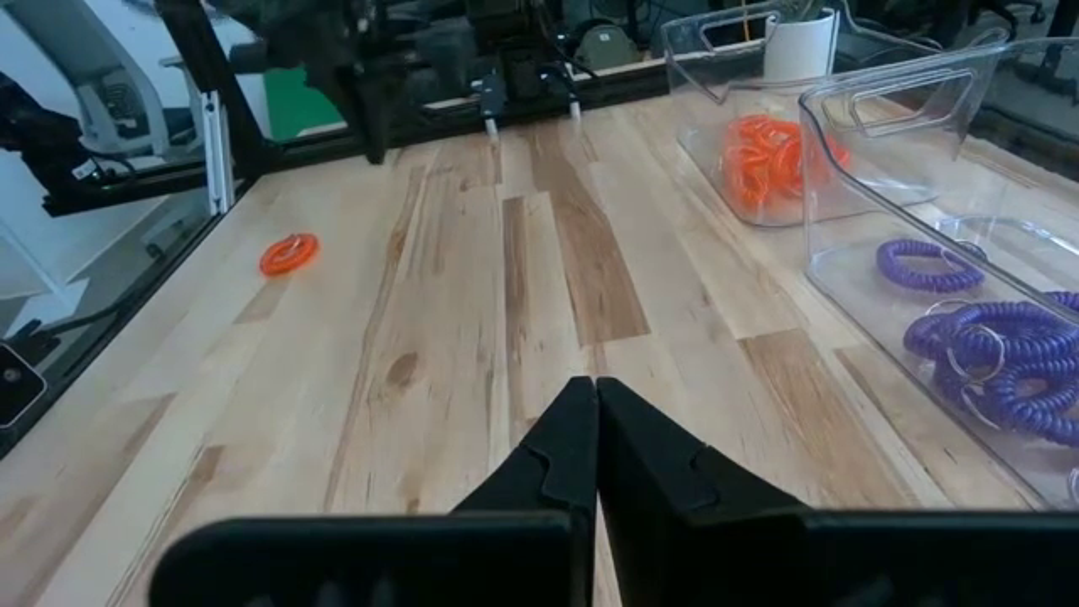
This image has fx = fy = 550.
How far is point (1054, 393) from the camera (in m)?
0.22
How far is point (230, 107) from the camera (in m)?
0.68
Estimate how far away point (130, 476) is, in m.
0.31
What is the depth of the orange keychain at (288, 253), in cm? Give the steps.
True span ~ 5.6 cm
Edge pixels: (260, 268), (317, 240)
Apparent span = sqrt((317 - 260)**2 + (268 - 240)**2) = 64 px
Distance = focal length * true span / apparent span = 550 * 5.6 / 64 = 48.1 cm
